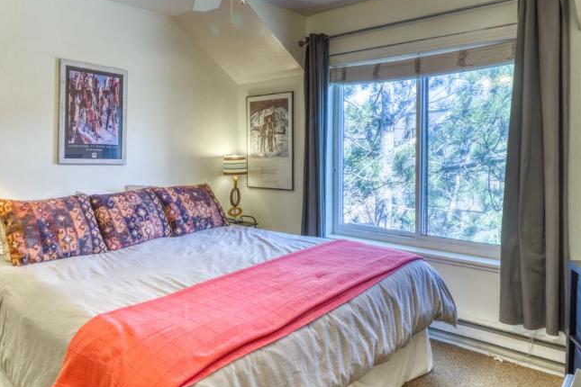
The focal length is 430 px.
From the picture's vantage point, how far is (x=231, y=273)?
85.8 inches

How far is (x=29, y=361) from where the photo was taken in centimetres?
171

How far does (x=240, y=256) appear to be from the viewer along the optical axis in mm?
2527

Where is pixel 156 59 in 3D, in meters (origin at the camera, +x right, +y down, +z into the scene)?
(-1.15, -1.14, 3.49)

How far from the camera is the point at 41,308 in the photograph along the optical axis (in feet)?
5.83

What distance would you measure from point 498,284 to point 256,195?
219 centimetres

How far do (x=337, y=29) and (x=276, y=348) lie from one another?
2869 mm

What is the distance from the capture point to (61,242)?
245 centimetres

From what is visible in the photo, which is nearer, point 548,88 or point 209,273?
point 209,273

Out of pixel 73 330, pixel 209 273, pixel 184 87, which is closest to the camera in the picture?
pixel 73 330

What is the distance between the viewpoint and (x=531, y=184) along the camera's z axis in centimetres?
270

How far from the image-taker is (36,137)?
9.20 ft

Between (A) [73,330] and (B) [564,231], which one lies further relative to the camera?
(B) [564,231]

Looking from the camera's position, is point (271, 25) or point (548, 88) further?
point (271, 25)

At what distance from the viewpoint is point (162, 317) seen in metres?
1.59

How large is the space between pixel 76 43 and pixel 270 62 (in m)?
1.64

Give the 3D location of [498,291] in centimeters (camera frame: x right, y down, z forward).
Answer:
(137, 63, 303)

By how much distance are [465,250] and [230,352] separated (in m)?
2.34

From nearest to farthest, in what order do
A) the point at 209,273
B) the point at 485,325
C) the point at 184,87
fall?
the point at 209,273
the point at 485,325
the point at 184,87

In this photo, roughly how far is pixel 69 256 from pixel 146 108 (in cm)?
148

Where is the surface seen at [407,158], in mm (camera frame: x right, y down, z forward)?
(914, -285, 3458)

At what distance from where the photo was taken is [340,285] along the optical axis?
2.04 metres

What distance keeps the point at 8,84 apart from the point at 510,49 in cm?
328
